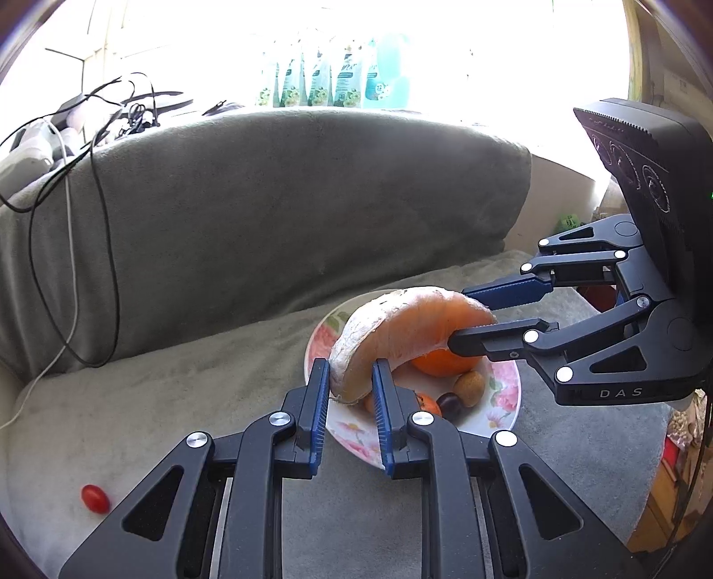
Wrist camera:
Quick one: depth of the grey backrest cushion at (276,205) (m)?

roughly 0.227 m

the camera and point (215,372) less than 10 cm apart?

nope

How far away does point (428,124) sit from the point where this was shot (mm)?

roughly 250 mm

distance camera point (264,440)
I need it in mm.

roughly 67 mm

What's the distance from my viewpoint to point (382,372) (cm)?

roughly 10.9 cm

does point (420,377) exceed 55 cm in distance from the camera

nope

